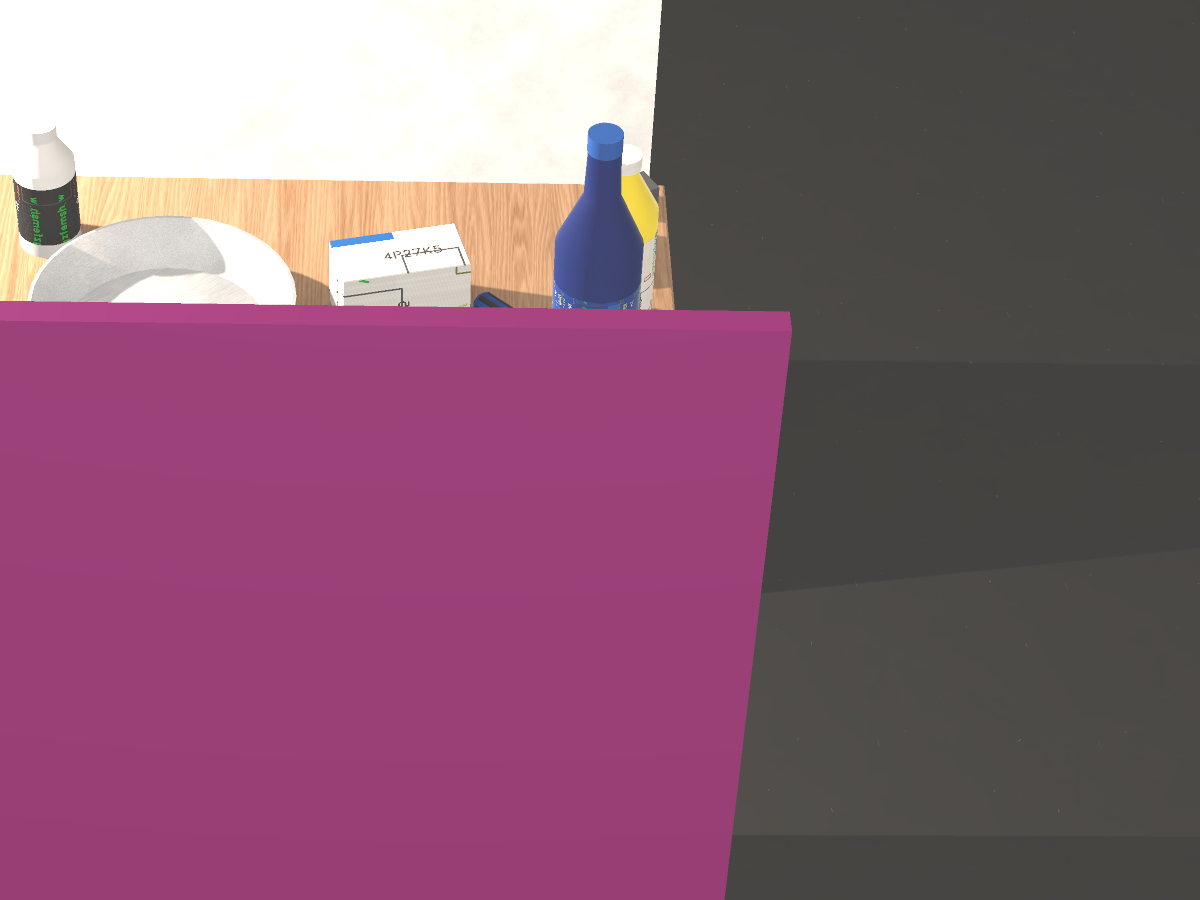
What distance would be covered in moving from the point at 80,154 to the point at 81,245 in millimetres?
498

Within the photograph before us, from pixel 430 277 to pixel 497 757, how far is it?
60.5cm

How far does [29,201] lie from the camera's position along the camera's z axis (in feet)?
8.830

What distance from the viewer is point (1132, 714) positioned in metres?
3.573

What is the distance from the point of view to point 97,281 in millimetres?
2701

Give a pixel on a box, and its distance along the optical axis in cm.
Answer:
[401, 269], 263.5 cm

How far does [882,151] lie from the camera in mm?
4401

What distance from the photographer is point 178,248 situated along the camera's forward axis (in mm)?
2722

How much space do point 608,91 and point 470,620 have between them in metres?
1.166

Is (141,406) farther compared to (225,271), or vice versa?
(225,271)

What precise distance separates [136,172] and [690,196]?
128.9 centimetres

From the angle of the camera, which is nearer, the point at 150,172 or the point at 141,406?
the point at 141,406

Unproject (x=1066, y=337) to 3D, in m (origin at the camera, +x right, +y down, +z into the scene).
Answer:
(0.655, -0.158, 4.098)

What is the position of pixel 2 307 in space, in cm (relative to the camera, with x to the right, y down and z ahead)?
(-38.7, -9.2, 189.0)

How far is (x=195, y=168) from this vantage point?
125.15 inches

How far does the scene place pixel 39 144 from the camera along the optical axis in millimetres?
2662

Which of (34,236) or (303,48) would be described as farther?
(303,48)

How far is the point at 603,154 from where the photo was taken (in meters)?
2.410
